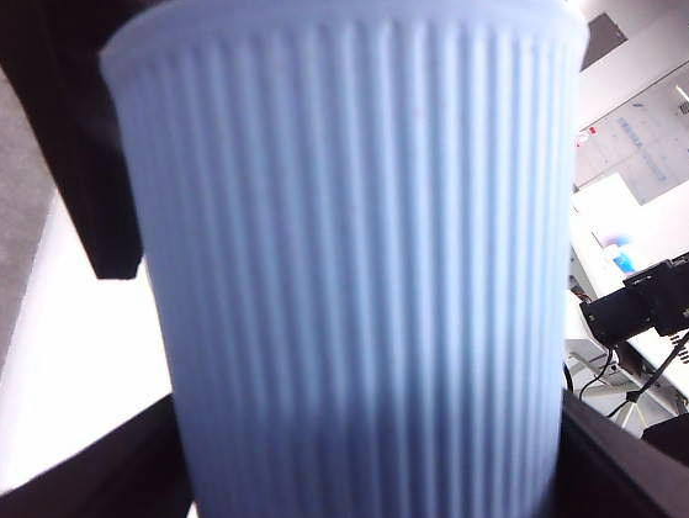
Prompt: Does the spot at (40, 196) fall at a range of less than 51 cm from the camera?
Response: yes

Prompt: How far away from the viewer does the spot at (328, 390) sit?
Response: 6.9 cm

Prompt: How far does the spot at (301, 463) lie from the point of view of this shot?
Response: 7.4 cm

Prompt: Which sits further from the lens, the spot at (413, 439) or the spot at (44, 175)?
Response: the spot at (44, 175)

